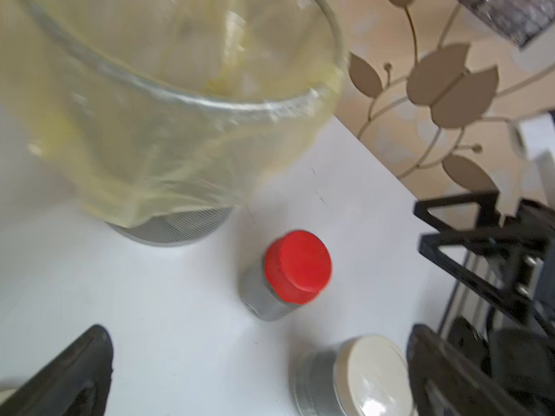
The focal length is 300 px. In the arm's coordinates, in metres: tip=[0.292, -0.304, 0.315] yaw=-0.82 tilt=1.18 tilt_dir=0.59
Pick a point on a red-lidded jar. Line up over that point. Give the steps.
Red-lidded jar: at (285, 280)
Going straight down, the gripper lands at: (158, 404)
Error right in the picture ≈ 0.092 m
Error up in the picture ≈ 0.089 m
Picture right, in the arm's axes = (cos(yaw), sin(yaw)) = (cos(-0.82), sin(-0.82)) = (0.682, -0.731)
Picture up, in the arm's axes = (-sin(yaw), cos(yaw)) = (0.731, 0.682)
Move = error right × picture right + error up × picture up = 0.092 × (0.682, -0.731) + 0.089 × (0.731, 0.682) = (0.128, -0.007) m
New position = tip + move = (0.292, -0.304) + (0.128, -0.007) = (0.420, -0.311) m
Length of the move = √(0.128² + (-0.007)²) = 0.128 m
Lined up before the move (within 0.02 m)? 0.128 ≥ 0.02, so no
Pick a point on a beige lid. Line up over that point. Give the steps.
Beige lid: at (372, 379)
Going straight down, the gripper lands at: (158, 404)
Error right in the picture ≈ 0.176 m
Error up in the picture ≈ 0.015 m
Picture right, in the arm's axes = (cos(yaw), sin(yaw)) = (cos(-0.82), sin(-0.82)) = (0.682, -0.731)
Picture up, in the arm's axes = (-sin(yaw), cos(yaw)) = (0.731, 0.682)
Move = error right × picture right + error up × picture up = 0.176 × (0.682, -0.731) + 0.015 × (0.731, 0.682) = (0.131, -0.118) m
New position = tip + move = (0.292, -0.304) + (0.131, -0.118) = (0.423, -0.422) m
Length of the move = √(0.131² + (-0.118)²) = 0.176 m
Lined up before the move (within 0.02 m)? 0.176 ≥ 0.02, so no
